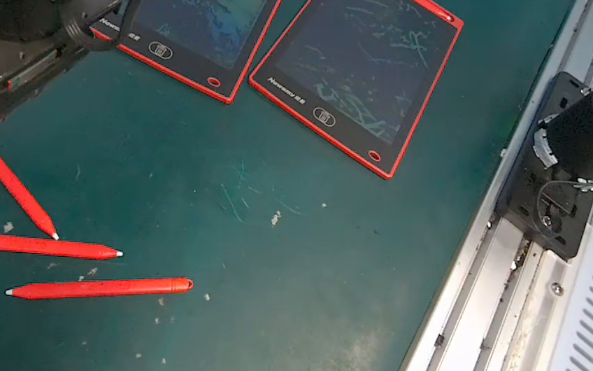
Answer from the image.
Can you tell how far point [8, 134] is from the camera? Close to 30.0 centimetres.
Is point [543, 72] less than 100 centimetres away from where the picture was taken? yes
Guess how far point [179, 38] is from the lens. I'd say 38.5 centimetres.
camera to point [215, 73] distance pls Point [215, 73] sits about 38.4 centimetres away.
